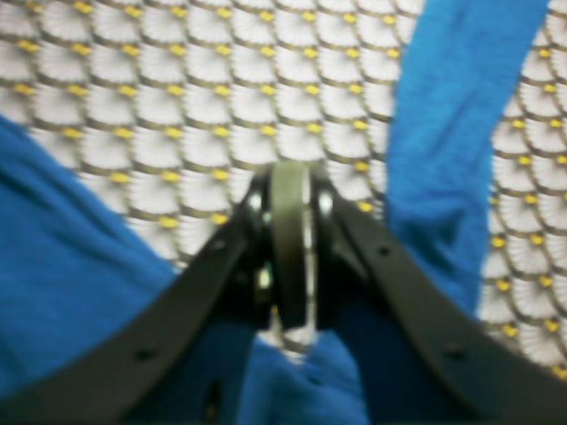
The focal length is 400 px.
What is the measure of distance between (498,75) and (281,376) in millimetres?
238

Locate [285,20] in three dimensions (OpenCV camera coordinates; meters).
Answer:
(0.002, -0.124, 0.256)

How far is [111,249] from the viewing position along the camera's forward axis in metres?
0.21

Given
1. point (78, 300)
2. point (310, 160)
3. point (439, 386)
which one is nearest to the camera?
point (439, 386)

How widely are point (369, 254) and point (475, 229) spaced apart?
0.18 m

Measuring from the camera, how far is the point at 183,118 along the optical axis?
234 millimetres

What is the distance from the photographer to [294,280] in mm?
100

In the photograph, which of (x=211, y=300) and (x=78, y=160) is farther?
(x=78, y=160)

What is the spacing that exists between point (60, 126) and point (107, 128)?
25 millimetres

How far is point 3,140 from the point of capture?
0.720 ft

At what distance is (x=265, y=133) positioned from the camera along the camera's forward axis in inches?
9.33

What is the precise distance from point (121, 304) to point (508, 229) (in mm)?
228

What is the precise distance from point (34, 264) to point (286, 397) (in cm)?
14.4

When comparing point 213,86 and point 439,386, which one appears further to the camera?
point 213,86

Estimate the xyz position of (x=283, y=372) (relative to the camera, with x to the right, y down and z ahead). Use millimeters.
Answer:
(0, 83, 202)

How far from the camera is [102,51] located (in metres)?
0.24

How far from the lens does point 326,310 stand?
101 mm

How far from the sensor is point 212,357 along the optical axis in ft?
0.23

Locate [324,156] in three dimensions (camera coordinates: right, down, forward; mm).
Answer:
(25, -34, 237)

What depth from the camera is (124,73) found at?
237 millimetres

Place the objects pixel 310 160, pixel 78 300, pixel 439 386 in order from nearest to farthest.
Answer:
pixel 439 386, pixel 78 300, pixel 310 160

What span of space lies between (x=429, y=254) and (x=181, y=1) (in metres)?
0.22

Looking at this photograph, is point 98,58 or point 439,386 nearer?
point 439,386
